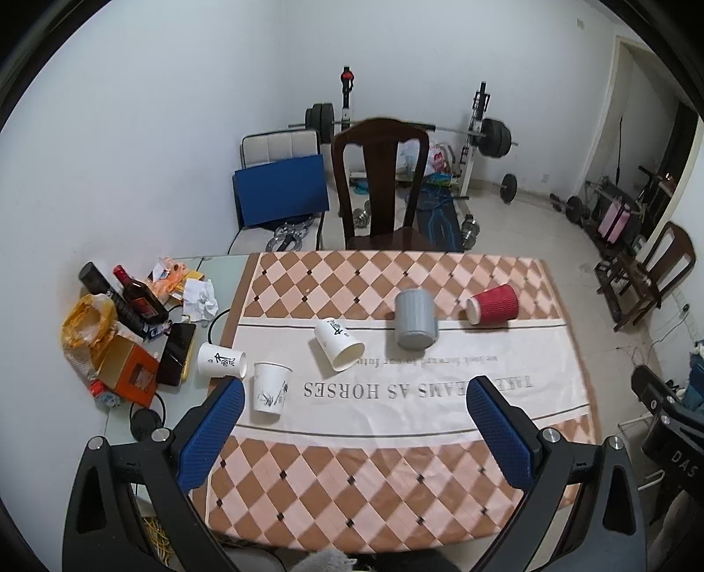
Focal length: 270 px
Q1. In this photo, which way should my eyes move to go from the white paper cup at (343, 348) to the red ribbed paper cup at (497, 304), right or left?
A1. Right

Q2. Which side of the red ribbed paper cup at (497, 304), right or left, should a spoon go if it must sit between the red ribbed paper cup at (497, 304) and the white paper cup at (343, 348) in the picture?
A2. Left

